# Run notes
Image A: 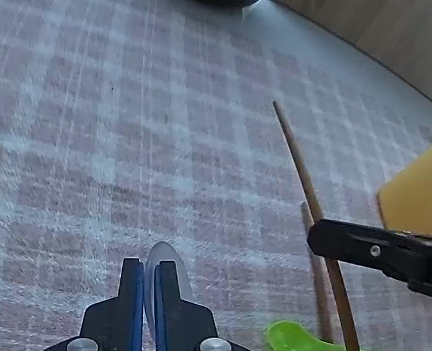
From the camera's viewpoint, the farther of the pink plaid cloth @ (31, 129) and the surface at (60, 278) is the pink plaid cloth @ (31, 129).
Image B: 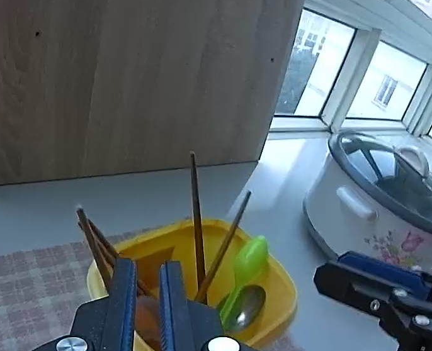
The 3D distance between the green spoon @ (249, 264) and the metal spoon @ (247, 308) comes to 3.6 cm.
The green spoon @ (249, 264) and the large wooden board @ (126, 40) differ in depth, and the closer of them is the green spoon.
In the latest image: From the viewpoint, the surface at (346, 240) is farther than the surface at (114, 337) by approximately 45.4 cm.
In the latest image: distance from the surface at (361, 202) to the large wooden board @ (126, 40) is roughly 38.2 cm
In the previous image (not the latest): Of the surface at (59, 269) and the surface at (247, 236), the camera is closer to the surface at (59, 269).
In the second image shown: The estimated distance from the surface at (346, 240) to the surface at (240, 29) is 36.4 cm.
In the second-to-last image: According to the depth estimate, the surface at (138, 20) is 29.3 cm from the camera.
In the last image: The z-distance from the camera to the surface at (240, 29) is 60.2 cm.
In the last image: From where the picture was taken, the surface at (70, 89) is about 46.8 cm away.
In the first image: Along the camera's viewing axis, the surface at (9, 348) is 13.4 cm out.
